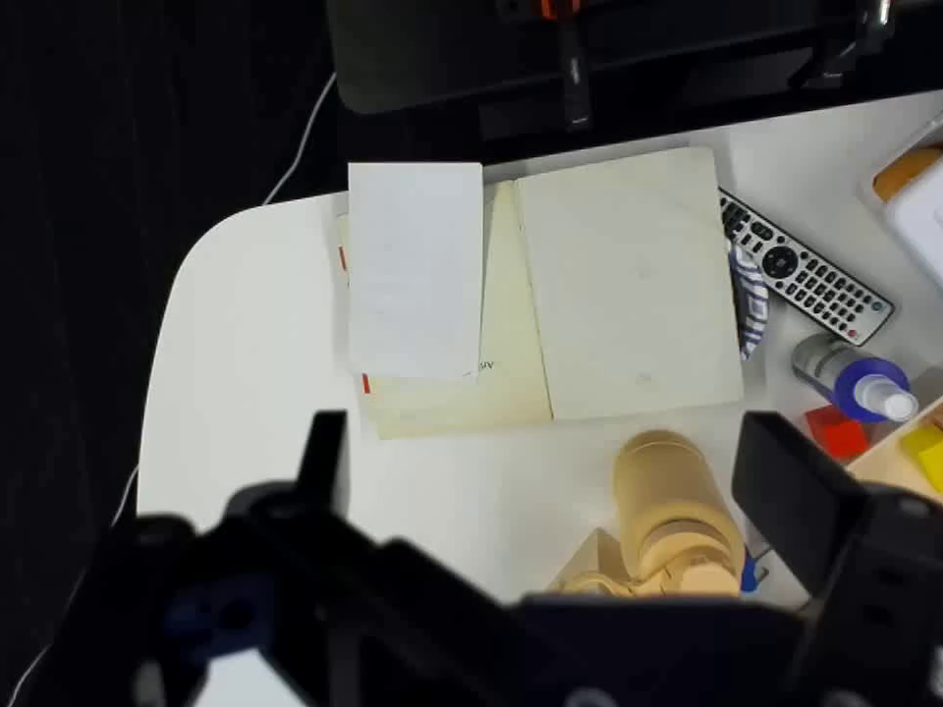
Input: Give your best guess for how wide the remote is. Answer in cm. Round it. Format: JSON
Output: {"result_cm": 5}
Input: I need to know which of the remote and the spray bottle at pixel (853, 374) is farther from the camera. Format: JSON
Output: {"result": "remote"}
Input: Which one is less deep in the scene, the yellow bottle at pixel (665, 491) or the open book? Format: JSON
Output: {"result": "yellow bottle"}
Input: Tell me how long the remote is, end to end. Answer in cm. Round it. Format: JSON
Output: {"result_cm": 17}
